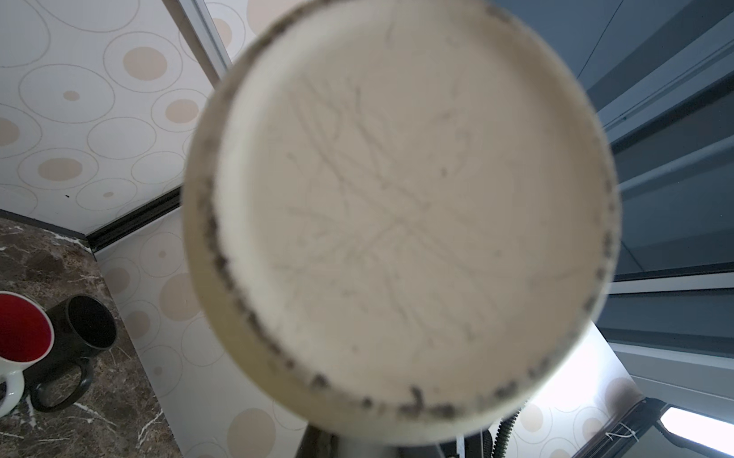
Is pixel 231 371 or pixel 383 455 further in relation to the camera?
pixel 231 371

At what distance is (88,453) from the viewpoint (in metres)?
0.410

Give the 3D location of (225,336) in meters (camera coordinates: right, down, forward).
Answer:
(-0.021, 0.015, 0.043)

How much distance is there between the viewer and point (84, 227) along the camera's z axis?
662mm

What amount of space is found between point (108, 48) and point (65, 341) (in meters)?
0.372

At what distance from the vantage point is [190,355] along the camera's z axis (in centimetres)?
68.1

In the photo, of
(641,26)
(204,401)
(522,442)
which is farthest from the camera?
(641,26)

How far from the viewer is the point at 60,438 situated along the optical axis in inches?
15.25

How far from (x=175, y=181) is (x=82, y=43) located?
35.3 centimetres

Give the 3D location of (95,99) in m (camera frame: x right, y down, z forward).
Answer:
(-0.424, -0.189, 0.467)

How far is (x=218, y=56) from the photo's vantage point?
49.0cm

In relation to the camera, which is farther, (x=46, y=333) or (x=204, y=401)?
(x=204, y=401)

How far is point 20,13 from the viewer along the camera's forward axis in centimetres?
34.4

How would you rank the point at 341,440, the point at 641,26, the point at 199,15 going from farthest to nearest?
the point at 641,26 > the point at 199,15 > the point at 341,440

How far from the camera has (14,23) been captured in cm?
34.8

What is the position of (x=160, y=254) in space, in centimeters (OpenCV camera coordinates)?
(-50.4, 5.9, 72.7)

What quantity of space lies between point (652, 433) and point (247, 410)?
909 mm

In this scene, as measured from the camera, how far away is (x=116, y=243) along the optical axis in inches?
28.43

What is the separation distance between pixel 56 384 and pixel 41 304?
126 mm

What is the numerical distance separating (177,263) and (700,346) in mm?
2989

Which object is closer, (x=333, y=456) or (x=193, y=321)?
(x=333, y=456)

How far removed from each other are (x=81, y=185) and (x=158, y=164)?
5.26 inches

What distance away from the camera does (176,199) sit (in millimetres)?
737
